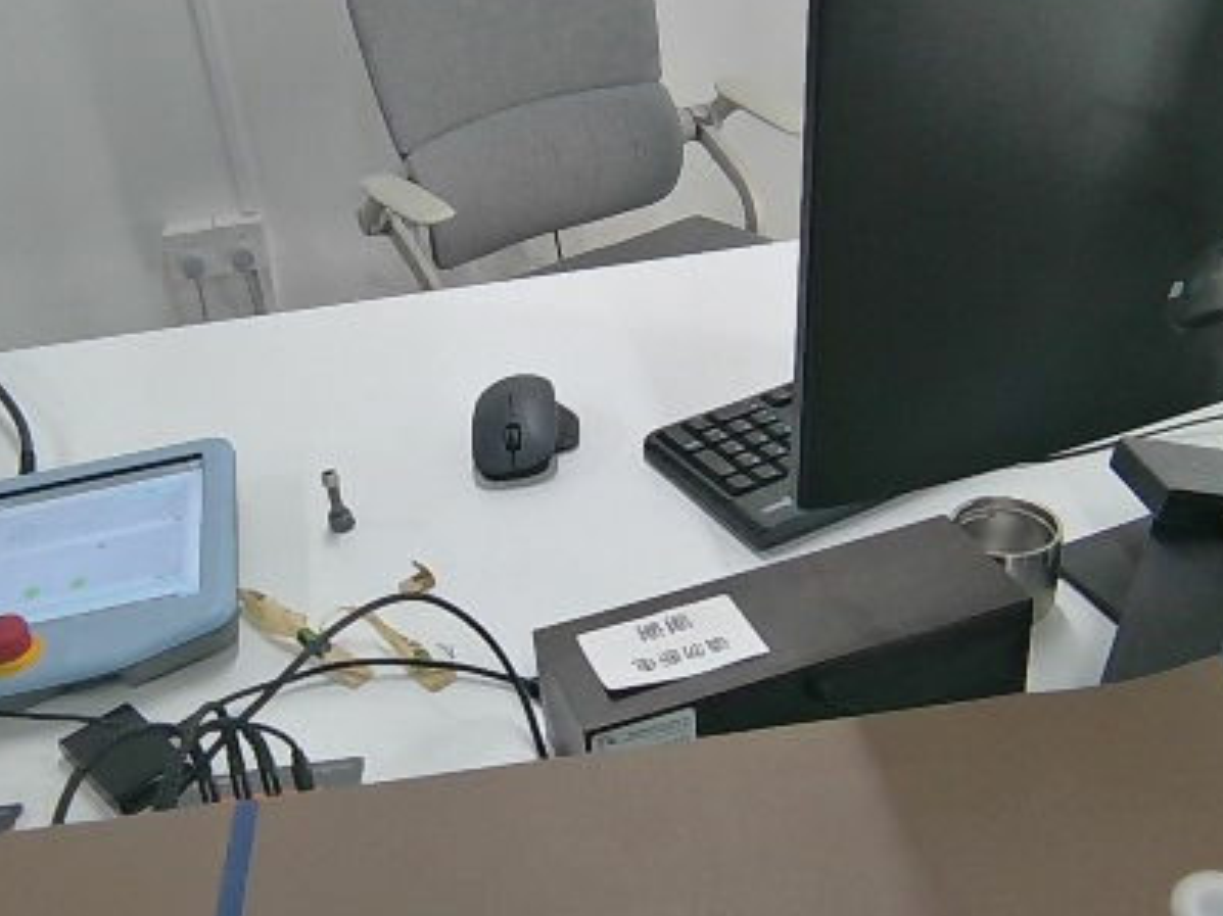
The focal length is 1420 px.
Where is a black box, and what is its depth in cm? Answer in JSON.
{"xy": [905, 620], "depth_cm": 67.1}
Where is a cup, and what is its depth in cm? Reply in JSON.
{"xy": [1019, 531], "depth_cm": 75.8}
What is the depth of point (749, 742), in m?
0.562
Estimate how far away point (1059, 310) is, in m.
0.608
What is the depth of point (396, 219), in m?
1.858
